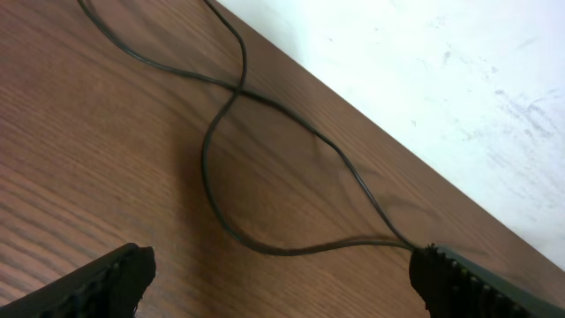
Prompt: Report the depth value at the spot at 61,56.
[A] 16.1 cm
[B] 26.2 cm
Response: [B]

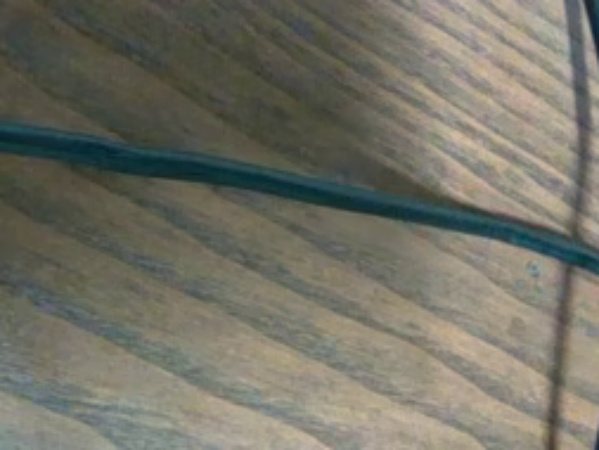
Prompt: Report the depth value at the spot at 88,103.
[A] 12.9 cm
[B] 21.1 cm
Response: [A]

